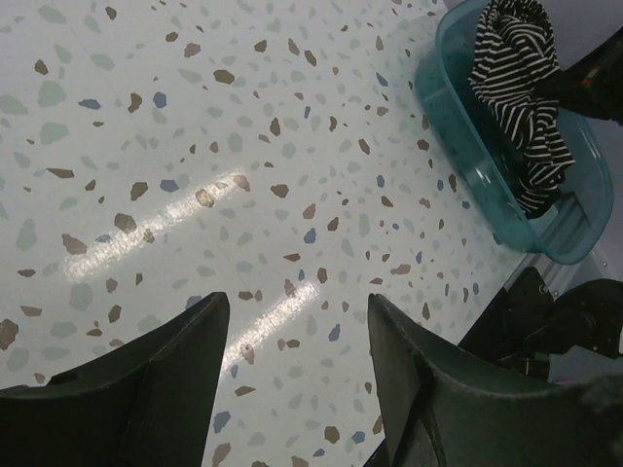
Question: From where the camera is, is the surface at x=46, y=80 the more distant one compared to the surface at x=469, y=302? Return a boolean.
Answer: False

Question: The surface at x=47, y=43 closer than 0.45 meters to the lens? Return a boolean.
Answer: True

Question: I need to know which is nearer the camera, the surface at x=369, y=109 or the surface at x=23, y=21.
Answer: surface at x=23, y=21

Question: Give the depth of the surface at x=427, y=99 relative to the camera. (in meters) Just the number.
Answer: 0.491

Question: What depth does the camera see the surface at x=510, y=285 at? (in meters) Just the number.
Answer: 0.536

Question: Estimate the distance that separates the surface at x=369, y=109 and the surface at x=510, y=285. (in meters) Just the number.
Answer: 0.317

